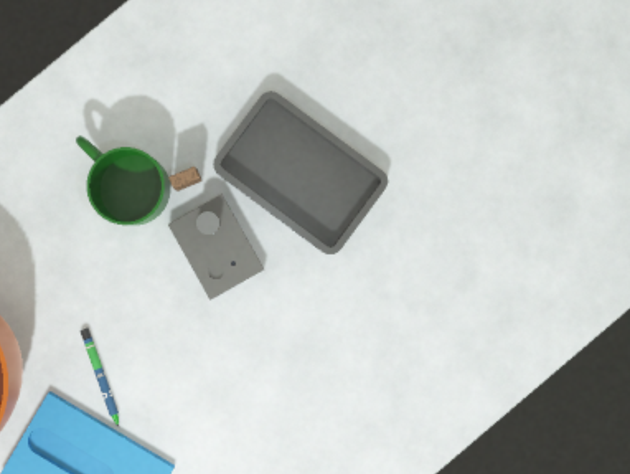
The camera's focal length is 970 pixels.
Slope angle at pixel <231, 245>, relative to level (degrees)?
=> 0
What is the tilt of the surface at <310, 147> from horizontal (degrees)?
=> 0
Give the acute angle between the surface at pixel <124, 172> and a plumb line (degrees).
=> 90
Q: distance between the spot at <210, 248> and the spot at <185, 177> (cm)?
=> 9
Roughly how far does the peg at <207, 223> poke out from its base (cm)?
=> 3
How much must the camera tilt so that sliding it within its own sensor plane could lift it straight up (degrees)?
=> 86
